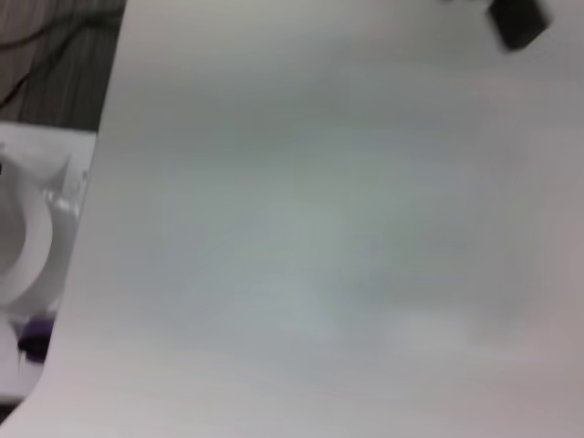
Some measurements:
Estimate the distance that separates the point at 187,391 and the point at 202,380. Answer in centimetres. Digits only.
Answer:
0.9
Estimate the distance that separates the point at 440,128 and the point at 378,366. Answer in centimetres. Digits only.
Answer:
13.2
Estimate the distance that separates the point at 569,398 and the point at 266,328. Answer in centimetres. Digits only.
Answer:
15.1
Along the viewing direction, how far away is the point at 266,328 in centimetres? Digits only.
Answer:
27.8
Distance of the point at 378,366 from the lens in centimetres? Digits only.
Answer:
27.4
